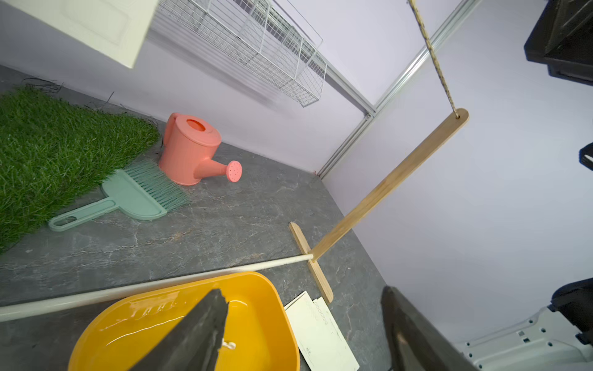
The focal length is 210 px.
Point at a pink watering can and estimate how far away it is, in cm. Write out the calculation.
Pixel: (192, 141)
Edge pixels: (197, 182), (208, 124)
Apparent size = √((208 − 197)² + (182 − 124)²) = 59 px
Actual size ≈ 12.8 cm
Depth = focal length × actual size / apparent size = 210 × 12.8 / 59 = 45.6 cm
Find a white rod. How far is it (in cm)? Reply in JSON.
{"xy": [79, 300], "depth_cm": 24.8}
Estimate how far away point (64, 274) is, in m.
0.260
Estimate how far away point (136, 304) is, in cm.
23.8
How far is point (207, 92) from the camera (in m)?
0.621
